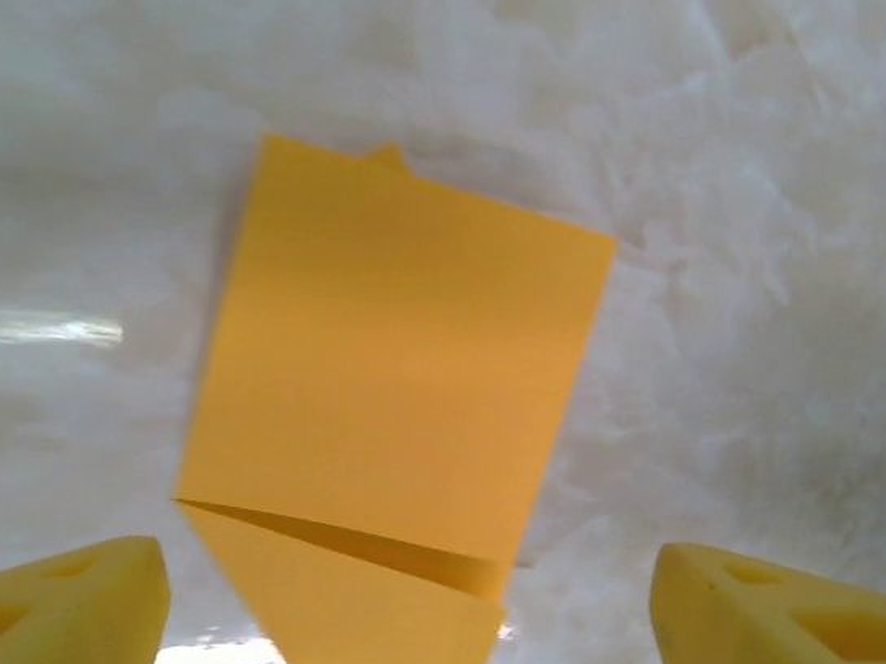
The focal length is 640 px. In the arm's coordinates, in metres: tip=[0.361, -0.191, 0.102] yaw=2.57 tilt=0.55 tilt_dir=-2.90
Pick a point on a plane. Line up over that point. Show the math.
Plane: pixel (402, 400)
Going straight down, the gripper lands at: (297, 455)
Offset right in the picture ≈ 0.025 m
Offset up in the picture ≈ 0.014 m
Picture right, in the arm's axes = (cos(yaw), sin(yaw)) = (cos(2.57), sin(2.57)) = (-0.841, 0.541)
Picture up, in the arm's axes = (-sin(yaw), cos(yaw)) = (-0.541, -0.841)
Move = offset right · picture right + offset up · picture up = 0.025 · (-0.841, 0.541) + 0.014 · (-0.541, -0.841) = (-0.029, 0.002) m
Target = tip + move = (0.361, -0.191) + (-0.029, 0.002) = (0.332, -0.189) m
Distance to move = √((-0.029)² + 0.002²) = 0.029 m
Lined up already (within 0.02 m)? 0.029 ≥ 0.02, so no
